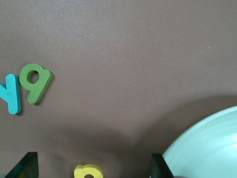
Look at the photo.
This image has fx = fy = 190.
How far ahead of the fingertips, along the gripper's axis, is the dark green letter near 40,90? 0.010 m
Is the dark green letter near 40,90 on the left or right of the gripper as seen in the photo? left
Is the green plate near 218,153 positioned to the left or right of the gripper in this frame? right
